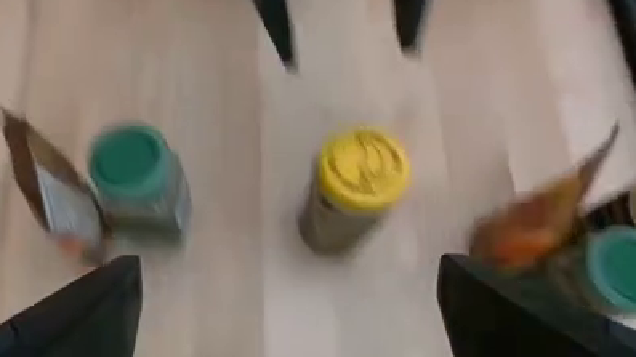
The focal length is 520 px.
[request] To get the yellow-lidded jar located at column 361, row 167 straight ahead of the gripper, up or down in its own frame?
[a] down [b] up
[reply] [a]
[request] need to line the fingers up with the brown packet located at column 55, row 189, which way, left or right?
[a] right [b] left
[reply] [b]
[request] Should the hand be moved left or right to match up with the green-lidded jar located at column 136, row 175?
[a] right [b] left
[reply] [b]
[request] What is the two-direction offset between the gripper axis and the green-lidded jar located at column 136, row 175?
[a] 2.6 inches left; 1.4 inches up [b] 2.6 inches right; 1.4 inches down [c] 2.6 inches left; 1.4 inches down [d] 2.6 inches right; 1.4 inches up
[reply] [c]
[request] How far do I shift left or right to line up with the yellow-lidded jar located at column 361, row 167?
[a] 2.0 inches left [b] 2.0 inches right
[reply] [b]
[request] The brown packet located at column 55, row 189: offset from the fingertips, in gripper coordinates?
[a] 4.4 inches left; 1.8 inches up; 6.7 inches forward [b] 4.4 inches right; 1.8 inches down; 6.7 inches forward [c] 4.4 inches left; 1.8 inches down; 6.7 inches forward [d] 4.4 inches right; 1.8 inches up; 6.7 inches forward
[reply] [c]
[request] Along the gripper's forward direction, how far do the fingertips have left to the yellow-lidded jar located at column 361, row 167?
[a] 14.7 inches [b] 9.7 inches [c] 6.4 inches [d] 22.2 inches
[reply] [c]
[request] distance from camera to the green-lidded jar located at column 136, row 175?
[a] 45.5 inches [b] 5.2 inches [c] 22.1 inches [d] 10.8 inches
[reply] [d]
